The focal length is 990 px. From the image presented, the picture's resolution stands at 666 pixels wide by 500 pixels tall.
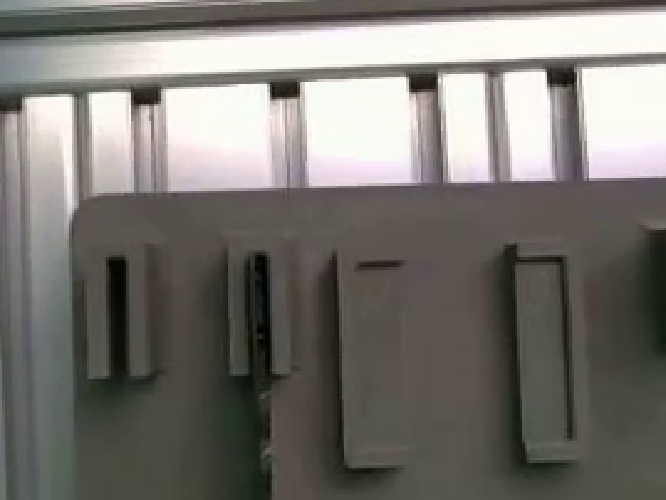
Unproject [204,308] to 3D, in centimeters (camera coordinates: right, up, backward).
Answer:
(-3.5, -1.6, -26.7)

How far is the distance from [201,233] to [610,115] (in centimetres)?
12.0

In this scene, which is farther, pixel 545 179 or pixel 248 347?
pixel 545 179

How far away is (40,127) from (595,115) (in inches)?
6.19

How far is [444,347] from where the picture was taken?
27.0cm

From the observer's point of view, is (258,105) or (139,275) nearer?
(139,275)

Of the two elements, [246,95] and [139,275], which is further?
[246,95]

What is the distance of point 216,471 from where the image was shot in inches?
10.43

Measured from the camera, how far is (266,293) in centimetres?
24.6

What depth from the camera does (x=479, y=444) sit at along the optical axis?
0.882 ft

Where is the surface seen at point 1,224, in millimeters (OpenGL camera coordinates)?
(-94, 7, -272)

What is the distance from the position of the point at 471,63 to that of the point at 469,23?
12 mm

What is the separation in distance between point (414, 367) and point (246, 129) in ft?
0.266

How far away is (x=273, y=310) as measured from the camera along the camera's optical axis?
24.5 centimetres

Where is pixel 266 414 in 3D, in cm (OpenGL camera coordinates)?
(-1.8, -4.3, -25.5)

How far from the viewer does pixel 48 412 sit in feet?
0.879

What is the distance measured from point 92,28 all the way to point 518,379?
0.155 m

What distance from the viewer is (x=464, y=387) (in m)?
0.269

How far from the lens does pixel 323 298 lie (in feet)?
0.880

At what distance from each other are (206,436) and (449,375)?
0.068 meters

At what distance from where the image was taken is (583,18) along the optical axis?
28.5cm
